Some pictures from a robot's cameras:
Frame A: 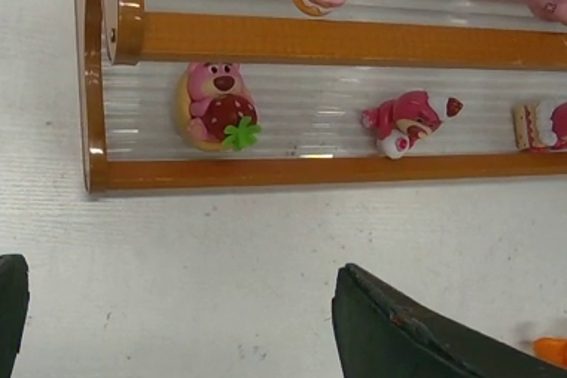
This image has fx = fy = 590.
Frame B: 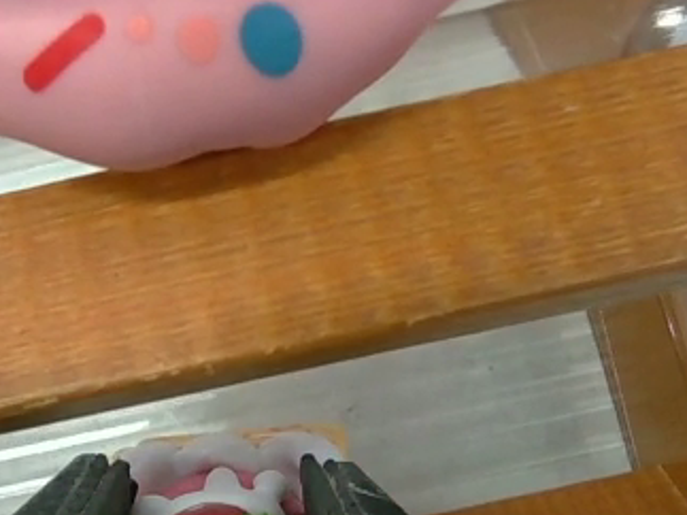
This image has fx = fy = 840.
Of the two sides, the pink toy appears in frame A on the right.
